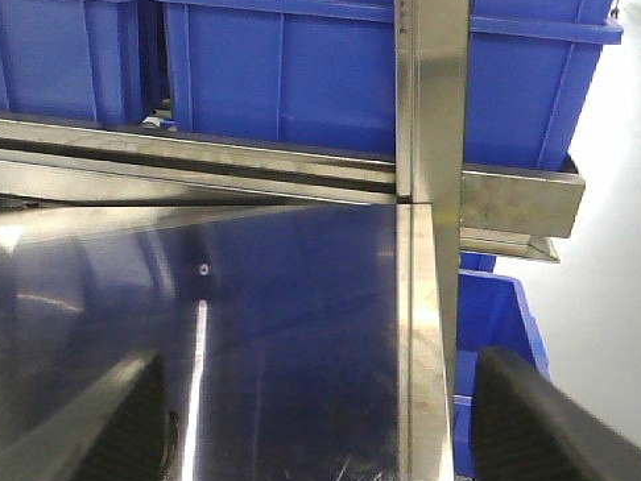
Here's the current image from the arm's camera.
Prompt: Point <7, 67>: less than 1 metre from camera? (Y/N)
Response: Y

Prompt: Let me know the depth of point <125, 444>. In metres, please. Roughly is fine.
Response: The depth is 0.10 metres.

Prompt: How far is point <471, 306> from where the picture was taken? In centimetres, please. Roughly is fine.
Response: It's roughly 134 centimetres from the lens.

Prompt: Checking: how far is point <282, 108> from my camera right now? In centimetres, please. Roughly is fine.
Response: The camera is 73 centimetres from point <282, 108>.

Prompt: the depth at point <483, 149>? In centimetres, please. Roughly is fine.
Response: 74 centimetres or so.

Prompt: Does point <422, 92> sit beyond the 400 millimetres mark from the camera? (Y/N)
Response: Y

